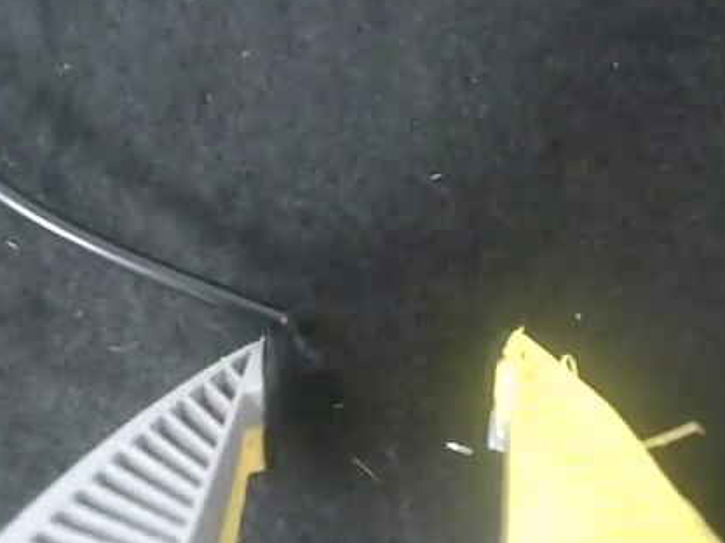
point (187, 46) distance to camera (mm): 122
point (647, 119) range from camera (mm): 125
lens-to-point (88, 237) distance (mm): 123
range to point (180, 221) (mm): 125
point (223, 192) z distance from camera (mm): 124
